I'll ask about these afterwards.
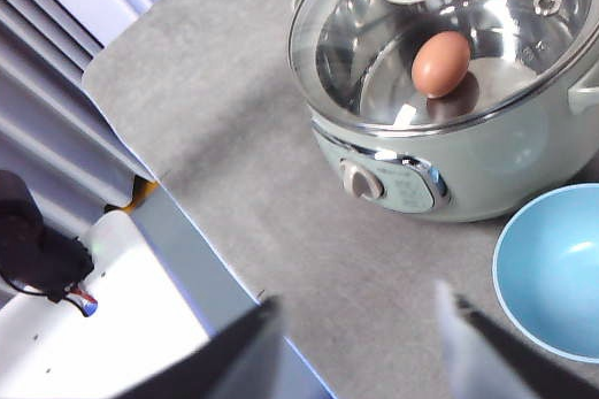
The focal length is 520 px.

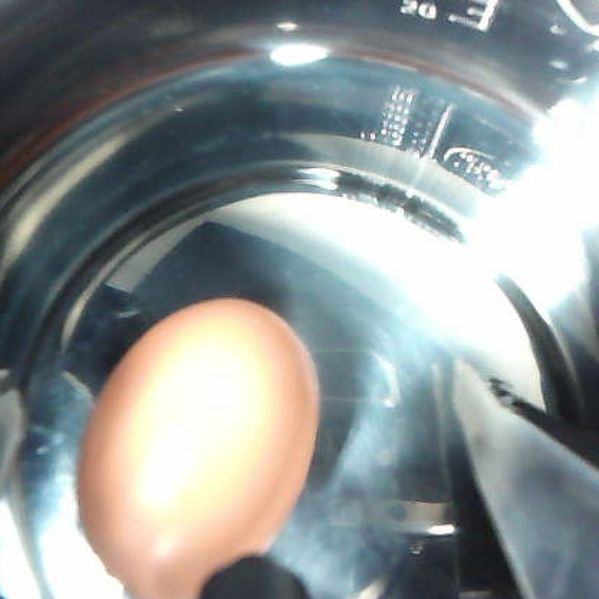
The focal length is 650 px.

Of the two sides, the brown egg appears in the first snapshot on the right.
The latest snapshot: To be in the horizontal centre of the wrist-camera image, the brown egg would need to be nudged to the right.
